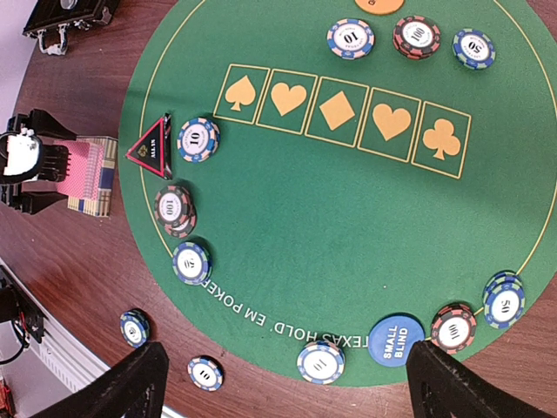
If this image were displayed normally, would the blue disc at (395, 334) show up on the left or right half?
right
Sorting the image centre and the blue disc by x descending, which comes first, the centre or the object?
the object
